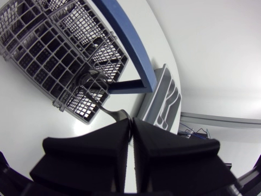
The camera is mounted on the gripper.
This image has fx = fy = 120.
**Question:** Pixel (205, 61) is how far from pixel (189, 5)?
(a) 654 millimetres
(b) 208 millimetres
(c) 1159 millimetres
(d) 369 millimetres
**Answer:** (d) 369 millimetres

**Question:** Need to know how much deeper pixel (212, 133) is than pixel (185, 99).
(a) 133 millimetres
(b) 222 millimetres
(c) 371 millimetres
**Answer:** (c) 371 millimetres

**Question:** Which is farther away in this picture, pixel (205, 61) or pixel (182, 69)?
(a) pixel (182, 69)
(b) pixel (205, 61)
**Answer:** (a) pixel (182, 69)

